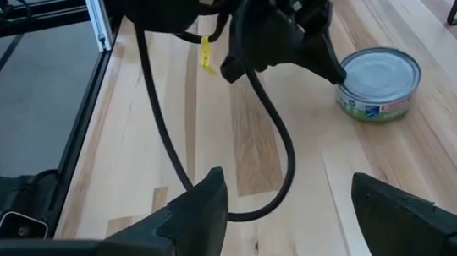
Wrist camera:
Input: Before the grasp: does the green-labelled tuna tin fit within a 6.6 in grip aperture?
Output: yes
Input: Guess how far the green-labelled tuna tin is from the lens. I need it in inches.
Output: 11.4 in
